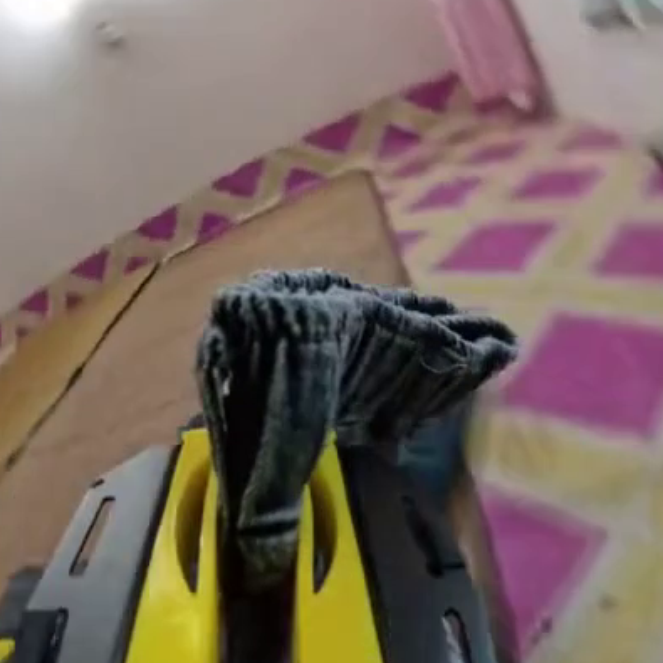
closer one? the point at (69, 653) / the point at (262, 227)
=> point at (69, 653)
What's the distance from my viewpoint to the point at (42, 450) in meters? Roughly is fine. Number only.
=> 0.9
Measure the point at (262, 227) to the point at (69, 653), straight line. Report lengths in meters. Roughly is fine. Number only.
=> 1.6
whats closer to the camera the point at (559, 291) or the point at (214, 42)
=> point at (559, 291)
